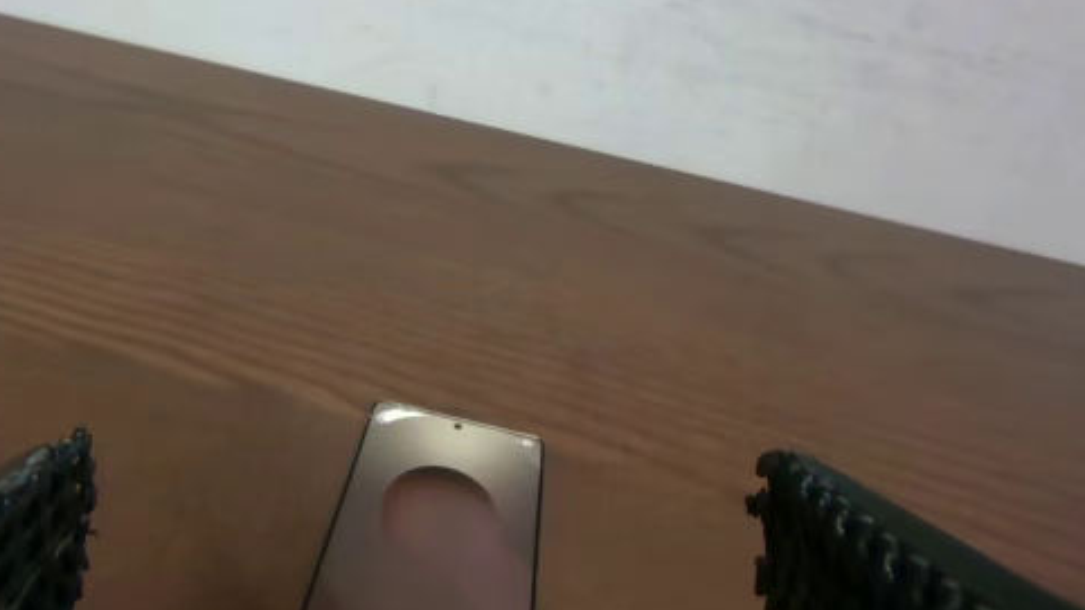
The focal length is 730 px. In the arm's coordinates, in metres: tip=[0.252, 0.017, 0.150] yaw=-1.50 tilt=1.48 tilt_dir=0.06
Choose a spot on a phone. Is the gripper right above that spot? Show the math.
Phone: at (424, 572)
Where the gripper would land: below the image
Error right in the image ≈ 0.026 m
Error up in the image ≈ 0.098 m
Image right, in the arm's axes = (cos(yaw), sin(yaw)) = (cos(-1.50), sin(-1.50)) = (0.071, -0.997)
Image up, in the arm's axes = (-sin(yaw), cos(yaw)) = (0.997, 0.071)
Move = error right × image right + error up × image up = 0.026 × (0.071, -0.997) + 0.098 × (0.997, 0.071) = (0.100, -0.019) m
New position = tip + move = (0.252, 0.017) + (0.100, -0.019) = (0.352, -0.002) m
Distance to move = √(0.100² + (-0.019)²) = 0.102 m
Lined up (within 0.02 m)? 0.102 ≥ 0.02, so no
